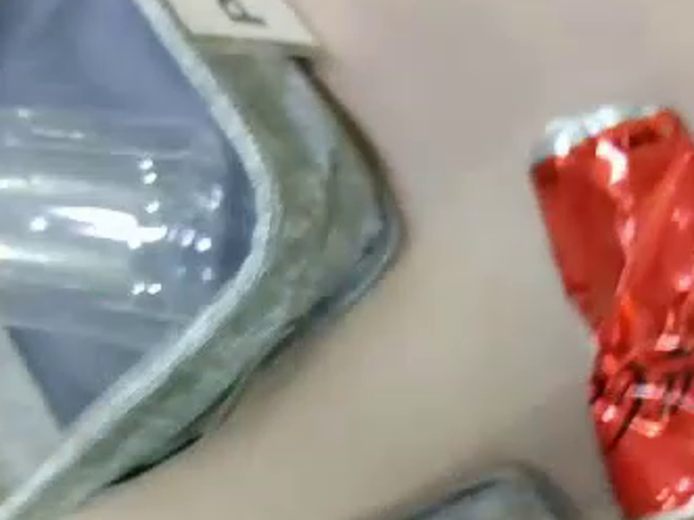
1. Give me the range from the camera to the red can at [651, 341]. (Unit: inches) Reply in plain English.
From where the picture was taken, the red can at [651, 341] is about 8.1 in away.
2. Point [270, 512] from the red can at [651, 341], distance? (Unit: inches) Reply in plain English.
From point [270, 512] to the red can at [651, 341] it is 6.7 in.
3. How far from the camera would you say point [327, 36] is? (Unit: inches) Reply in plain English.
Point [327, 36] sits 11.4 in from the camera.
